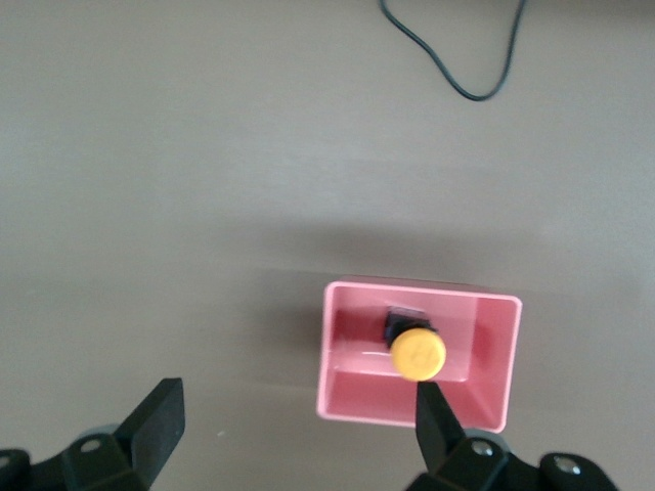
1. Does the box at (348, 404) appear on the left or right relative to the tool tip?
Right.
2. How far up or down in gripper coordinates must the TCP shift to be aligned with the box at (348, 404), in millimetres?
Down by 89 mm.
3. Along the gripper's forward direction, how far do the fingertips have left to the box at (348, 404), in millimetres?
153 mm.
